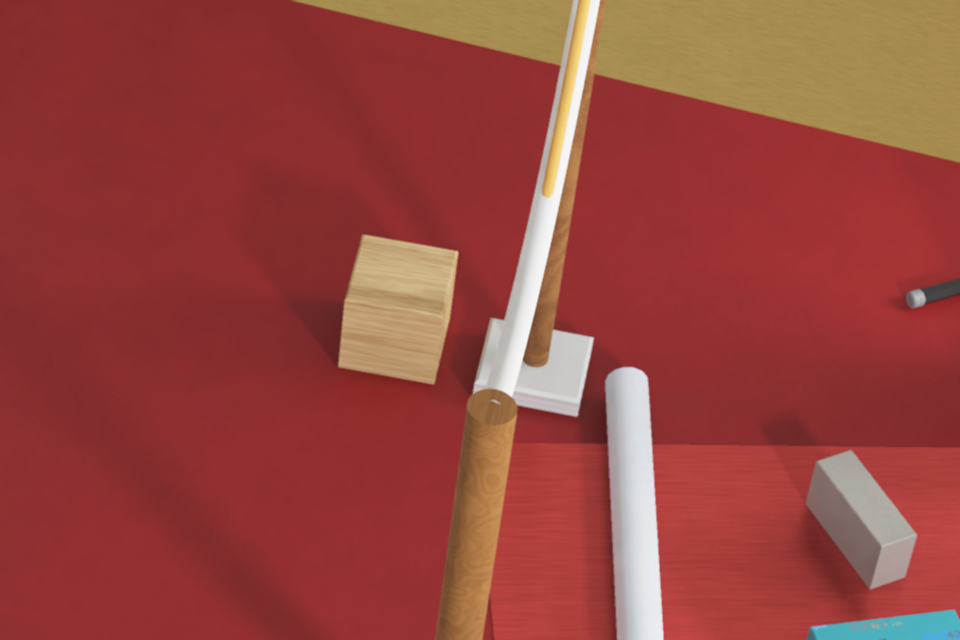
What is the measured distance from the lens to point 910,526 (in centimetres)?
180.9

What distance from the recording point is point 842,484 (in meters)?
1.826

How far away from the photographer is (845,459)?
1.840 metres

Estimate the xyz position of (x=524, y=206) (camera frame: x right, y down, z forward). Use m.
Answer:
(0.027, -0.070, 2.019)

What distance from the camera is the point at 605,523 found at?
1837 millimetres

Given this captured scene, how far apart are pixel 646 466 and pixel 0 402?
1.208ft

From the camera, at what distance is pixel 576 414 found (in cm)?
189.0

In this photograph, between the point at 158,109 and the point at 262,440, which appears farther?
the point at 158,109

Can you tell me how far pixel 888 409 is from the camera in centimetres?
192.4

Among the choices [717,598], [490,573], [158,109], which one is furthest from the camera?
[158,109]

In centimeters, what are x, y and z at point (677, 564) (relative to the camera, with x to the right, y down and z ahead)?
(11.0, 13.6, 182.1)

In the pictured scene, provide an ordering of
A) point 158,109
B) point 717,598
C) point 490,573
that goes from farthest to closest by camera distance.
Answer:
point 158,109 > point 717,598 > point 490,573

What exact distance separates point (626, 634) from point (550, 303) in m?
0.213

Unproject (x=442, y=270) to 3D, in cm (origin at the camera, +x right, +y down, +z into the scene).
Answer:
(-2.2, -2.9, 188.9)

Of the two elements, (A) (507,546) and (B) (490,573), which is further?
(A) (507,546)

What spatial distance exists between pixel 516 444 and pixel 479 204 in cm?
20.2

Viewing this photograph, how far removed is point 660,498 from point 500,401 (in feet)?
1.229

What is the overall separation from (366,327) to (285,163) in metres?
0.188

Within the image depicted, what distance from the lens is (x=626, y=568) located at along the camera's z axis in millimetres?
1784

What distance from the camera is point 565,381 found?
1.892 m

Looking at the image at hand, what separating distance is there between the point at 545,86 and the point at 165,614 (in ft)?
1.660

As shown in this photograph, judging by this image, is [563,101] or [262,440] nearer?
[563,101]

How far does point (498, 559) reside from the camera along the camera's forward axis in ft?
5.940
